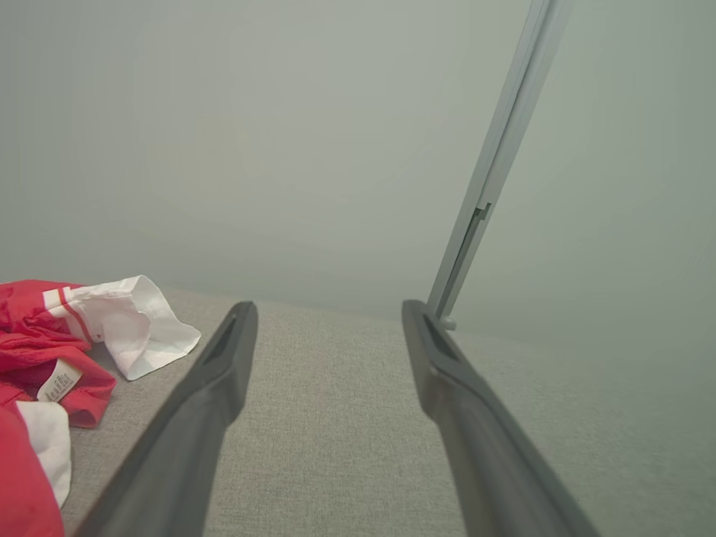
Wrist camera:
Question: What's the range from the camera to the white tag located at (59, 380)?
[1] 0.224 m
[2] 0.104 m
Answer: 1

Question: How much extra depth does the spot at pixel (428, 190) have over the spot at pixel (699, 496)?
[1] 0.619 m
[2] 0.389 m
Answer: 2

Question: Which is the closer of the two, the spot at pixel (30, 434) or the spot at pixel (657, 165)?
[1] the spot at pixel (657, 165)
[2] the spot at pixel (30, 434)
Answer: 2

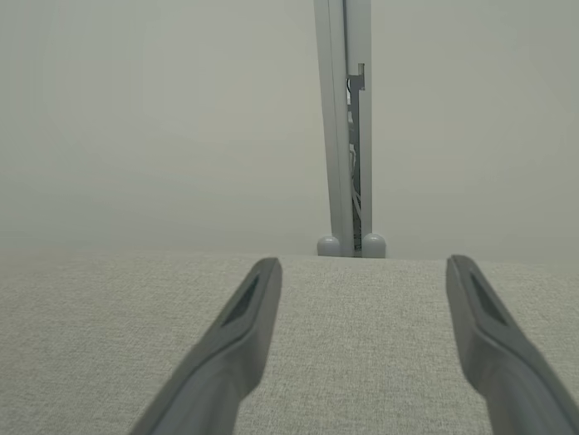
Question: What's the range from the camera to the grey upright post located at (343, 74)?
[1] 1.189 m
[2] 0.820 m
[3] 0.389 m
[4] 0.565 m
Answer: 4

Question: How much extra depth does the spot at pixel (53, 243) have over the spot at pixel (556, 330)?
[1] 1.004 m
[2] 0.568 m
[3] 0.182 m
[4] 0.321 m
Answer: 2

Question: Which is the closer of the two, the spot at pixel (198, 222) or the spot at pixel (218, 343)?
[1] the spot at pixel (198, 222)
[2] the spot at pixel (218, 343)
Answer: 2

